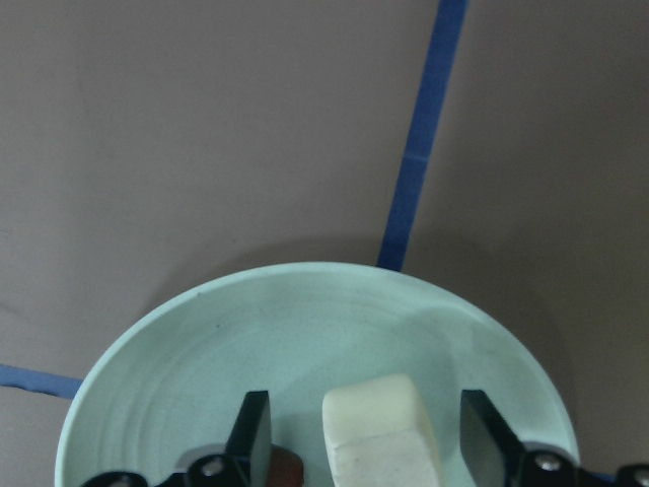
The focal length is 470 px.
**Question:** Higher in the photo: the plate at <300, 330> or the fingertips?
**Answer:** the plate at <300, 330>

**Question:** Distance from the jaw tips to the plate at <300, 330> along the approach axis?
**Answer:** 2.7 cm

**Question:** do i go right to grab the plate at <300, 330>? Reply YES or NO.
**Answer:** NO

